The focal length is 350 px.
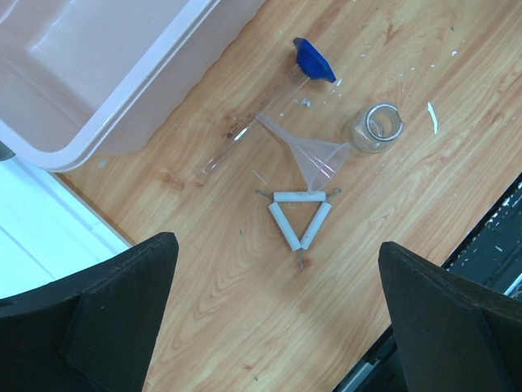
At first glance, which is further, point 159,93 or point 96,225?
point 96,225

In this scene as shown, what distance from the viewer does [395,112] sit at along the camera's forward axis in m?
0.294

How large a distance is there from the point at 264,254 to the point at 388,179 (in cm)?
15.6

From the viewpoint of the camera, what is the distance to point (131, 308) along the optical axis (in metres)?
0.107

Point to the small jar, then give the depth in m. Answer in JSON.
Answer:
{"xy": [376, 127], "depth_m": 0.299}

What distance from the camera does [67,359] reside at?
3.01 inches

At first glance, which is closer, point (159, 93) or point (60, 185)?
point (159, 93)

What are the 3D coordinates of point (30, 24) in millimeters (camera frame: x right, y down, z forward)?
(-239, -179, 376)

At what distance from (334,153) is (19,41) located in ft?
1.142

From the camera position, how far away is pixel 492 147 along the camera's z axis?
0.362 metres

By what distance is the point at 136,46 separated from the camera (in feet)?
1.270

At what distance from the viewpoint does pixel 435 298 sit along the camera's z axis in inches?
3.63

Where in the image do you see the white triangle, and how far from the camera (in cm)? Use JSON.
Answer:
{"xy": [300, 214], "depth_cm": 37.8}

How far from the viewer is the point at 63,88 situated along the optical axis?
38.9cm

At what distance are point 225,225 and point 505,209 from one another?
30.2 centimetres

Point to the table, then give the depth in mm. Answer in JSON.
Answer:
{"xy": [236, 327], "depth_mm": 387}

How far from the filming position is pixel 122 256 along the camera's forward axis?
0.377 ft

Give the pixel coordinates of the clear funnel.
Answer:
(316, 159)

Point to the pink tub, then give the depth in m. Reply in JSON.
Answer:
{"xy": [74, 74], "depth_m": 0.393}

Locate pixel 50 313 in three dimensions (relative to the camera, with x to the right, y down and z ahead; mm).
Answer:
(-42, 23, 71)

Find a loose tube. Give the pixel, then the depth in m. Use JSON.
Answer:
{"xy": [248, 131], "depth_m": 0.382}

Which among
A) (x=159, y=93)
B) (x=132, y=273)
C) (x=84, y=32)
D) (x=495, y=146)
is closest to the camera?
(x=132, y=273)

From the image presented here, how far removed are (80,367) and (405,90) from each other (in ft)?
1.243
